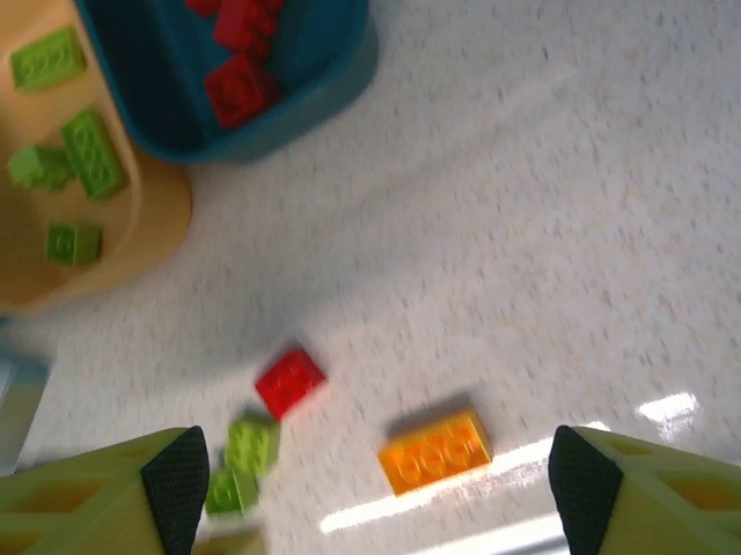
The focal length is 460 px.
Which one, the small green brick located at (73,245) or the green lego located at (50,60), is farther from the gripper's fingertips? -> green lego
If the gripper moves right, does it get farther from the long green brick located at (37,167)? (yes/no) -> yes
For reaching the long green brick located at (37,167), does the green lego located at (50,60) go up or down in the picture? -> down
